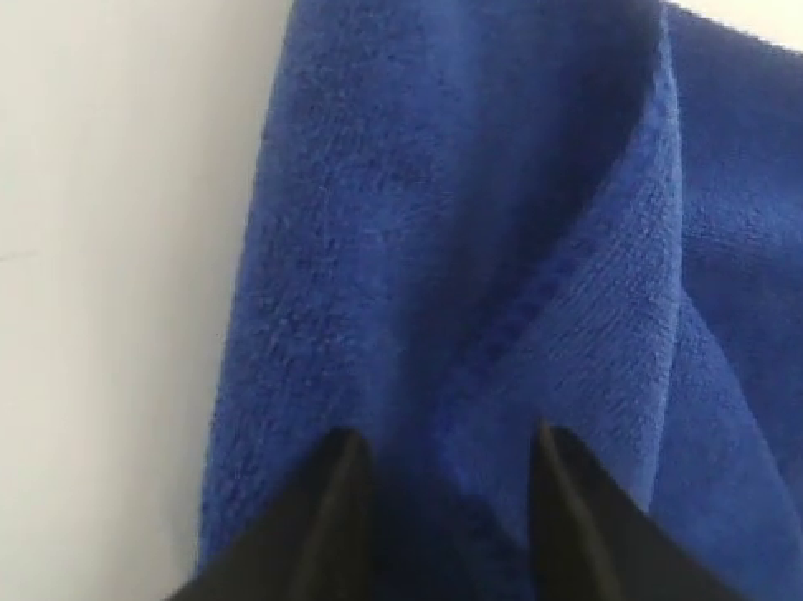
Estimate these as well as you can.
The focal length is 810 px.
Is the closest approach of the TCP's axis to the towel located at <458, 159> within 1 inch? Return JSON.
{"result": false}
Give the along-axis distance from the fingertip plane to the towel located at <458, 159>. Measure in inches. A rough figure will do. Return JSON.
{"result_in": 1}
